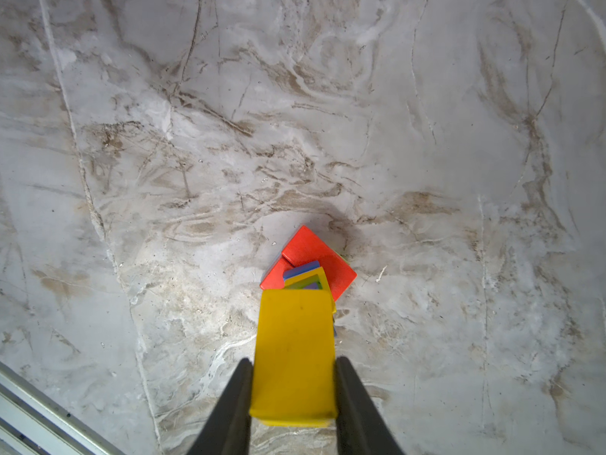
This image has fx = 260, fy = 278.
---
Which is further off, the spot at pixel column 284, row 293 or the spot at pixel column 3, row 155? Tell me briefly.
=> The spot at pixel column 3, row 155, I'd say.
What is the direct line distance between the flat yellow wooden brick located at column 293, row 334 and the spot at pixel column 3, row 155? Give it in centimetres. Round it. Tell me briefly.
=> Roughly 34 centimeters in a straight line.
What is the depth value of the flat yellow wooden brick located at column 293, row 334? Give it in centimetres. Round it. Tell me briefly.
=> Around 9 centimeters.
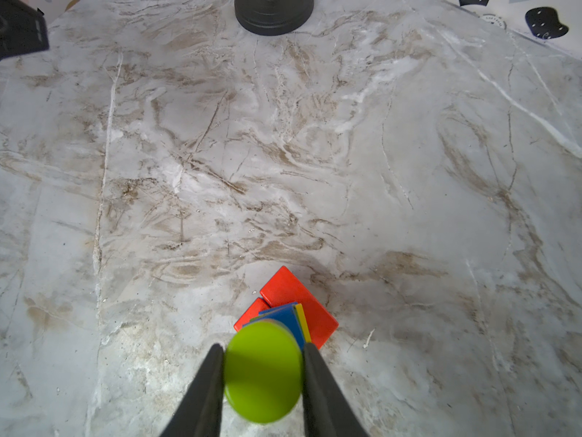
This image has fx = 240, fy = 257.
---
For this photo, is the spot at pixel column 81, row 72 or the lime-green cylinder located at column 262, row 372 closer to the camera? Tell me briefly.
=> The lime-green cylinder located at column 262, row 372, I think.
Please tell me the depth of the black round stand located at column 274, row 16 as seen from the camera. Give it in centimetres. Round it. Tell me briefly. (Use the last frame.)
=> Maybe 33 centimeters.
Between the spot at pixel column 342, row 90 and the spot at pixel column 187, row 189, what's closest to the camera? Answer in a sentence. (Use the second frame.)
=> That would be the spot at pixel column 187, row 189.
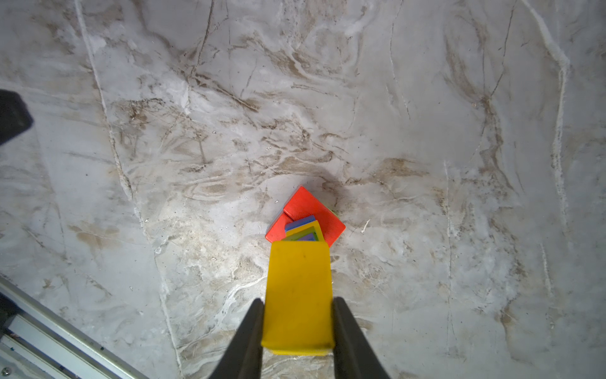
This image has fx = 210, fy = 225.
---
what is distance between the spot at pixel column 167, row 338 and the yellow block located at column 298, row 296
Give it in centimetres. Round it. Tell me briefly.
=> Approximately 27 centimeters.
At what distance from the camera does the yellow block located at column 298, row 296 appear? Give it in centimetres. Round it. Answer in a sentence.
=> That's 9 centimeters.
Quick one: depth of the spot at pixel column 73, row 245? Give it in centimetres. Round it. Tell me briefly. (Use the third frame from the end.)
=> 25 centimeters, roughly.
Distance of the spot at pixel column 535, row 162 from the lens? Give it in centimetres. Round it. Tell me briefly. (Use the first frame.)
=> Estimated at 25 centimeters.
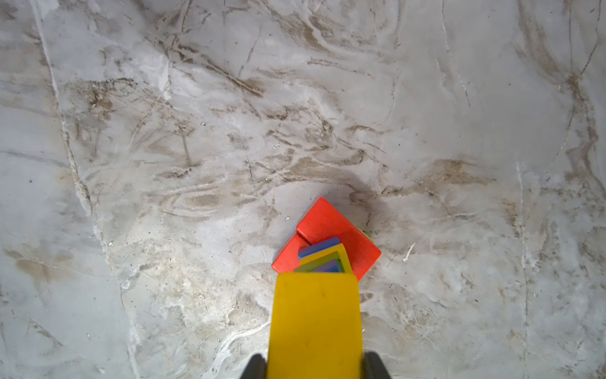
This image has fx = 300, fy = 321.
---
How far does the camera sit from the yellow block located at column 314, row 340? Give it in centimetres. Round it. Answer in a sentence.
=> It's 9 centimeters away.
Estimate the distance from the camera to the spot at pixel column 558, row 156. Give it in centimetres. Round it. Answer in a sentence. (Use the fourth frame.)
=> I'd estimate 25 centimeters.
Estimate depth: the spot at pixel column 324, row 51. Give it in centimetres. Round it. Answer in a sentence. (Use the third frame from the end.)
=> The camera is 33 centimeters from the spot at pixel column 324, row 51.
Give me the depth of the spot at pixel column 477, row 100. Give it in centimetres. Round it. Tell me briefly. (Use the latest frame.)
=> About 25 centimeters.
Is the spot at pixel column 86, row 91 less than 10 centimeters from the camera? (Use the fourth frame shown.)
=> No.
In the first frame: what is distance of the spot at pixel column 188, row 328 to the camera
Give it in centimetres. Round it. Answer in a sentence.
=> I'd estimate 26 centimeters.
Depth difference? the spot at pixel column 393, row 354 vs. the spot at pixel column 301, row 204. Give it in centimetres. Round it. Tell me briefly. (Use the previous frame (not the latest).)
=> Roughly 6 centimeters farther from the camera.
